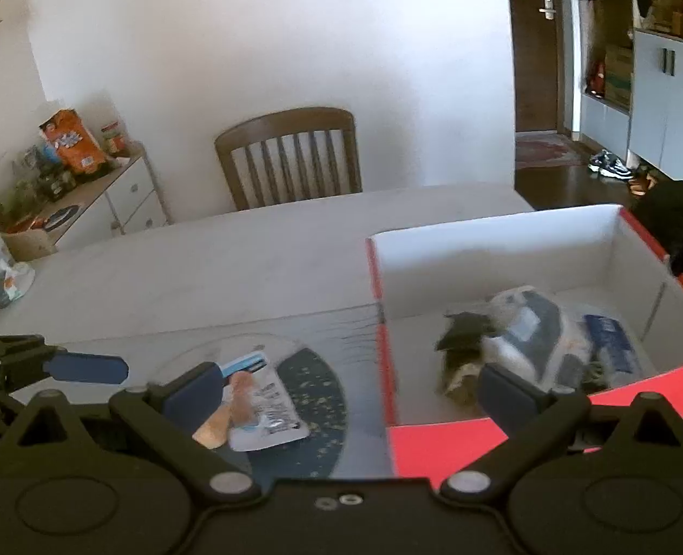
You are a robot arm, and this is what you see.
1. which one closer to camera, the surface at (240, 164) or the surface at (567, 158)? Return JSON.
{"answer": "surface at (240, 164)"}
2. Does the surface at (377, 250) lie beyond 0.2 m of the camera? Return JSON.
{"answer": true}
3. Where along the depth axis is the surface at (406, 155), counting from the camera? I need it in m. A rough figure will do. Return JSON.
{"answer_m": 1.3}
